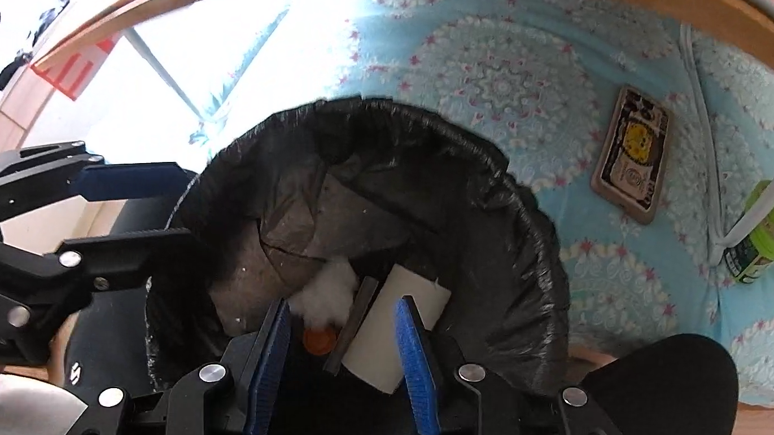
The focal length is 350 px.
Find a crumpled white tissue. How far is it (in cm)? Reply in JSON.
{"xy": [324, 294], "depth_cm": 29.4}
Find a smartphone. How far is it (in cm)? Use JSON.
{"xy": [632, 154], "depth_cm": 25.3}
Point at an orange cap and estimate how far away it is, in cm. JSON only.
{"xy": [318, 339], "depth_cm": 29.5}
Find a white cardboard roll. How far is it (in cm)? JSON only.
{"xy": [380, 337], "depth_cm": 27.2}
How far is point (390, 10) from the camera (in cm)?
41.2
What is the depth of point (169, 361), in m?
0.19
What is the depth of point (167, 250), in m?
0.11
